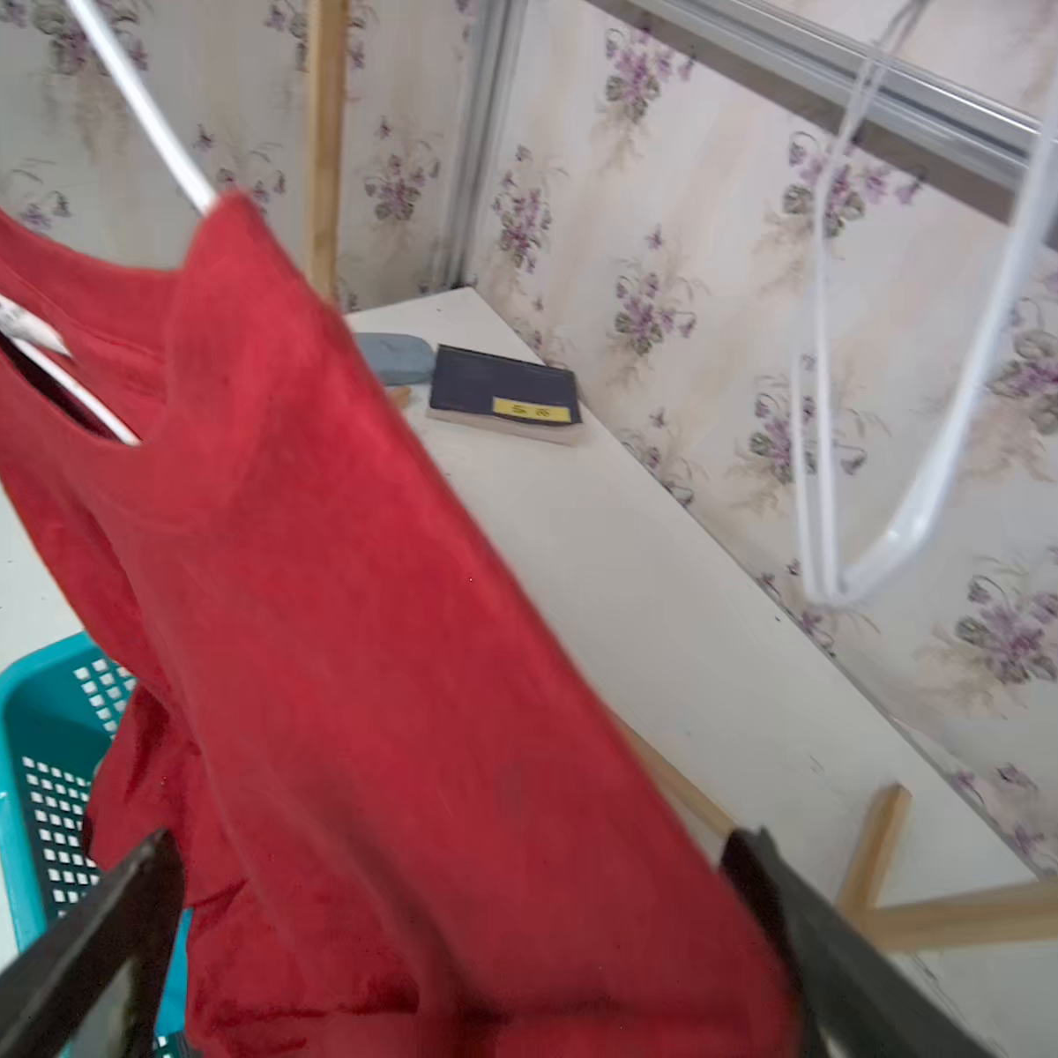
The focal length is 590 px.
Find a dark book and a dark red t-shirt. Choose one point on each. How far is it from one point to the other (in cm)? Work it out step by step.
Dark book: pixel (486, 391), depth ≈ 72.7 cm
Dark red t-shirt: pixel (269, 531), depth ≈ 9.1 cm
Offset across the image ≈ 17.4 cm
Depth offset = 72.7 - 9.1 = 63.6 cm
Straight-line distance = √(offset across the image² + depth offset²) = √(17.4² + 63.6²) = 65.9 cm
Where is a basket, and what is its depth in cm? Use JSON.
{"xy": [51, 711], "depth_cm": 37.1}
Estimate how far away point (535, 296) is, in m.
0.815
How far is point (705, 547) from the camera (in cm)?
64.9
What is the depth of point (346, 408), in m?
0.078
